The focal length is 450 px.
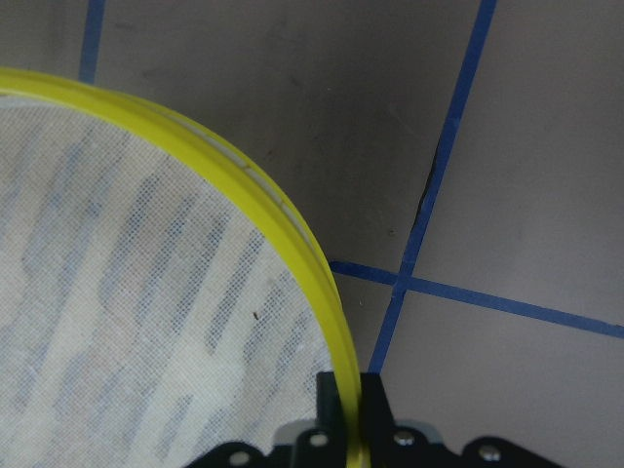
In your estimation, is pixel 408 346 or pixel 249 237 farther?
pixel 408 346

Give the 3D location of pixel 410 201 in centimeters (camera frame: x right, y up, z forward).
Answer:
(6.6, 2.3, 30.8)

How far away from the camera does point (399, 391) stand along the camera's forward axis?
0.34 meters

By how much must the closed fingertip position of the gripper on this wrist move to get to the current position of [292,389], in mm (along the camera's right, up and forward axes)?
(-20, 2, 2)

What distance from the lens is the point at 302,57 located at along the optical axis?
284 millimetres

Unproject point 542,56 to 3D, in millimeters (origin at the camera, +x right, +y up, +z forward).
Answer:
(147, 115, 288)

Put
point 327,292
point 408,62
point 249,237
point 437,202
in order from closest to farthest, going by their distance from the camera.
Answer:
point 327,292
point 249,237
point 408,62
point 437,202

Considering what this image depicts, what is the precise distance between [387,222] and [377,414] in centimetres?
19.4

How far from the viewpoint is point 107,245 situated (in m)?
0.16

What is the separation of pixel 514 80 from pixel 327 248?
0.16 metres

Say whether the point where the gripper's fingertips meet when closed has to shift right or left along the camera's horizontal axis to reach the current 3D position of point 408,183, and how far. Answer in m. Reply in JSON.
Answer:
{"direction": "right", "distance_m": 0.052}

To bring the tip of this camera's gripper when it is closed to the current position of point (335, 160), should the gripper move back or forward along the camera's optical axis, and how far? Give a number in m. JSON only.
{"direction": "forward", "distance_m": 0.139}

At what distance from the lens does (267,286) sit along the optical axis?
15.7 centimetres

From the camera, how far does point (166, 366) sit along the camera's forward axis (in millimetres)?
166

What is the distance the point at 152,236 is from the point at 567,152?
27.6cm

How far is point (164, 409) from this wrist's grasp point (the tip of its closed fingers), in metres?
0.07

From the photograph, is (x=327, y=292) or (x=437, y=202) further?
(x=437, y=202)

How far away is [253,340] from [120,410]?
59mm

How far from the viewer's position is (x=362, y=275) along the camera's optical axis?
1.047ft

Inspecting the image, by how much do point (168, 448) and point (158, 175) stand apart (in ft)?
0.34

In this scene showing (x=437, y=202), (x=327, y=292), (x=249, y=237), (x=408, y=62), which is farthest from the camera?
(x=437, y=202)

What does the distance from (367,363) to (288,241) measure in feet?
0.77

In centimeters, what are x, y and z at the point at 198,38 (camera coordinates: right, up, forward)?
(-7.1, 12.2, 28.0)

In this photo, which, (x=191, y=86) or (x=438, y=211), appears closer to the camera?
(x=191, y=86)

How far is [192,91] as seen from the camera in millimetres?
288

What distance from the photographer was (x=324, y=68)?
286mm

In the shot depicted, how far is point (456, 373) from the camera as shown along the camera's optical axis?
0.34 m
